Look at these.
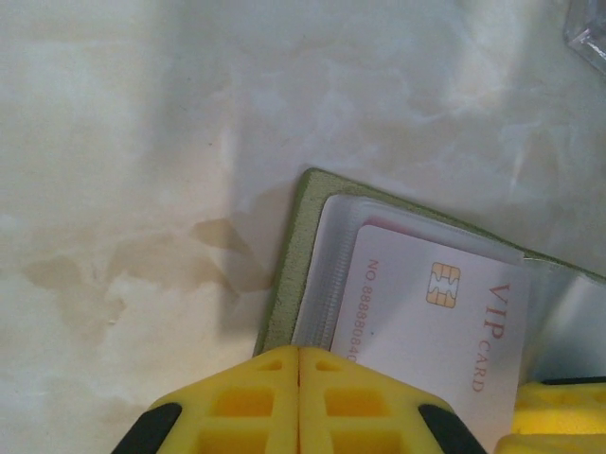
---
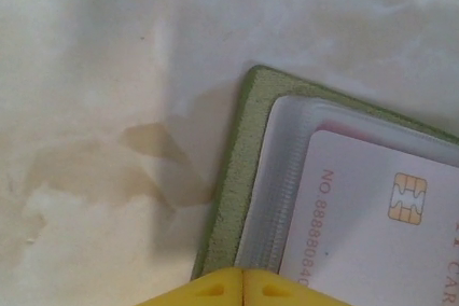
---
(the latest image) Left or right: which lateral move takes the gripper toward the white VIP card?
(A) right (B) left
A
